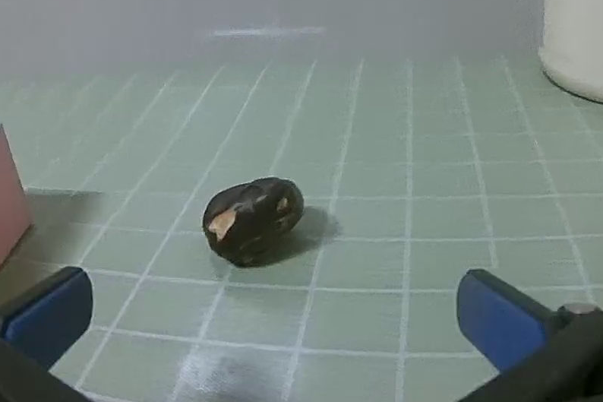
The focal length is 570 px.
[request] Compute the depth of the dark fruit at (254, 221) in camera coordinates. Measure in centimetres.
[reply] It's roughly 23 cm from the lens.
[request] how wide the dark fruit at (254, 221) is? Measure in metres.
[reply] It measures about 0.03 m.
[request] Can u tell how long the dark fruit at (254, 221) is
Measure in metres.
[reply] It measures roughly 0.04 m.
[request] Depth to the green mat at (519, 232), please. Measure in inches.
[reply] Roughly 9 in from the viewpoint.
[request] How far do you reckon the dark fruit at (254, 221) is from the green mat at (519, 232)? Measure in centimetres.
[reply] I'd say 12 cm.
